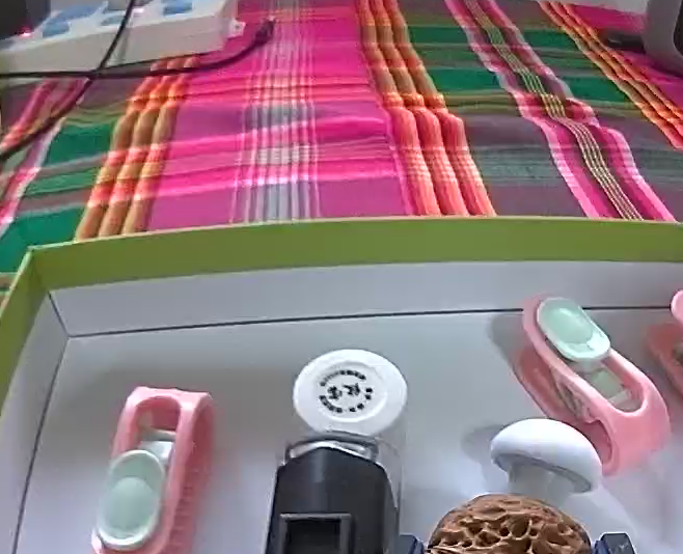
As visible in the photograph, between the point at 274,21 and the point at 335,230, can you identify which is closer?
the point at 335,230

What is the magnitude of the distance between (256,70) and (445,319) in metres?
0.22

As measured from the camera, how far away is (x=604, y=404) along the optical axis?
13.7 cm

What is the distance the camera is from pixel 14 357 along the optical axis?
0.15m

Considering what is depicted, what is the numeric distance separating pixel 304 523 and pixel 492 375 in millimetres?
76

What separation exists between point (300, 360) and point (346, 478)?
0.06 meters

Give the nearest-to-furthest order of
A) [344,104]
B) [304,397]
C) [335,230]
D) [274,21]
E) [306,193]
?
[304,397] → [335,230] → [306,193] → [344,104] → [274,21]

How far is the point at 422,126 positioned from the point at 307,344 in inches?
5.25

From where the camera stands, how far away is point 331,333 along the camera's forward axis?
0.606 ft

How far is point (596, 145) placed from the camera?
27.2 cm

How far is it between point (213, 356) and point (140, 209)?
0.293 ft

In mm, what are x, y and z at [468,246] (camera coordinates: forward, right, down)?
(173, 34, -9)

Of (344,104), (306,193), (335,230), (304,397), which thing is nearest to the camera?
(304,397)

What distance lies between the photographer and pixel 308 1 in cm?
44.6

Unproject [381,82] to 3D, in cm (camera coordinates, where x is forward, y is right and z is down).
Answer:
(32.8, 1.7, -10.3)

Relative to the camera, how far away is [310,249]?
173mm

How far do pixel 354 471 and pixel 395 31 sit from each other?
334 mm

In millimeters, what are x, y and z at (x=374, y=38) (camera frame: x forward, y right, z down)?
(382, 14, -149)

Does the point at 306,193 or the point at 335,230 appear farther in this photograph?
the point at 306,193

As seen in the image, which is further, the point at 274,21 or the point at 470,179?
the point at 274,21

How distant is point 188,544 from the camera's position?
13.5 cm

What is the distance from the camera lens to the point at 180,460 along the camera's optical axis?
134mm

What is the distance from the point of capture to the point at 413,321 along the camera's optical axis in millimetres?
187
